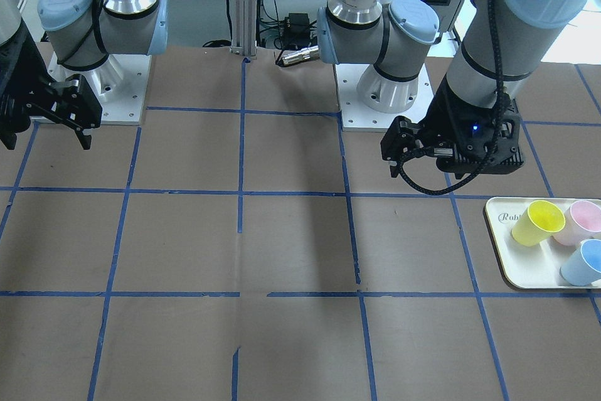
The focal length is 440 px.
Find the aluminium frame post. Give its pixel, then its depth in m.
(243, 33), 1.137 m
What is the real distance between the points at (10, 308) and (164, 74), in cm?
67.6
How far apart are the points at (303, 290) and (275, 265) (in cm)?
7.8
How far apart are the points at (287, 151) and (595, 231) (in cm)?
67.2
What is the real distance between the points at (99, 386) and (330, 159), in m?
0.68
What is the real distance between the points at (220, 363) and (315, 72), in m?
0.79
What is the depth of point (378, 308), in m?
0.85
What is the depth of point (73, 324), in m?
0.81
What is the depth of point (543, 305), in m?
0.87
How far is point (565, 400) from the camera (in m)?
0.78
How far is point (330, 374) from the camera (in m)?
0.79
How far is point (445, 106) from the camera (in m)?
0.48
